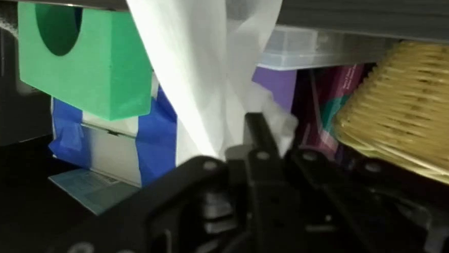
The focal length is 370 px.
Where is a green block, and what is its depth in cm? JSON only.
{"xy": [85, 65], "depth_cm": 26.9}
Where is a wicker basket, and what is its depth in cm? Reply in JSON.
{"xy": [429, 117], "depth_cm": 18.4}
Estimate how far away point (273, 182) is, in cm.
10.3
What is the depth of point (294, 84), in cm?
24.0
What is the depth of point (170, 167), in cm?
35.4
